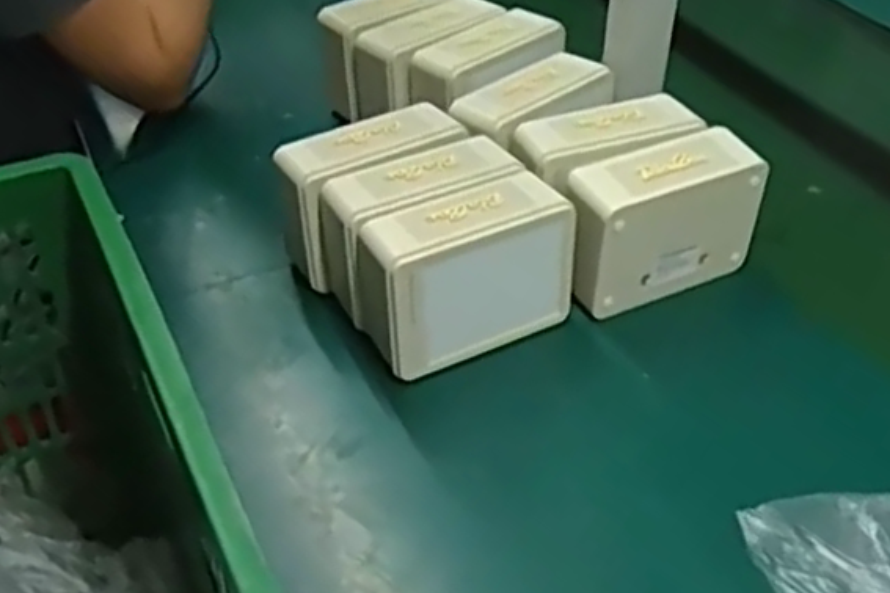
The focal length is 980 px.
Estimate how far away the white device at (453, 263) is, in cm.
66.6
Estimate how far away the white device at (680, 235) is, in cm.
70.5
